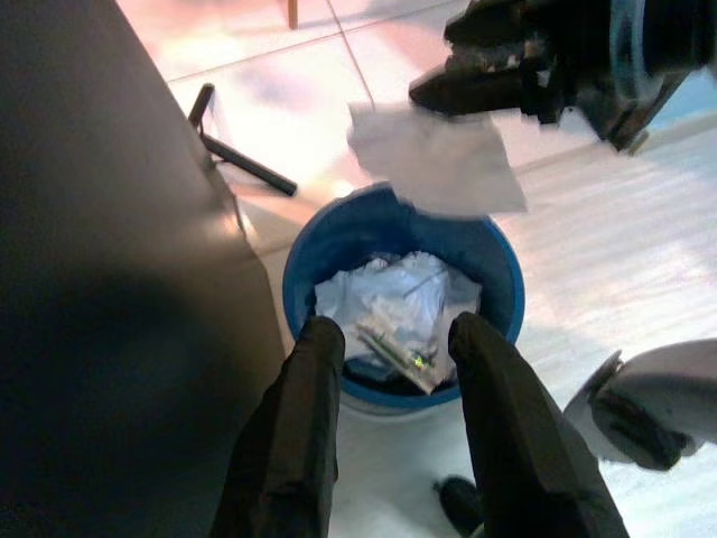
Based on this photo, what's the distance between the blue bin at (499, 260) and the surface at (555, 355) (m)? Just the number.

0.272

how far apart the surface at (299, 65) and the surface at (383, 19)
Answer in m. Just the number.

0.233

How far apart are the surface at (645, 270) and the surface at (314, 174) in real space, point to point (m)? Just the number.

0.631

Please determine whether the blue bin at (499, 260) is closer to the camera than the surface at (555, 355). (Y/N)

Y

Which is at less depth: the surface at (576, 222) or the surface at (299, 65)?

surface at (576, 222)

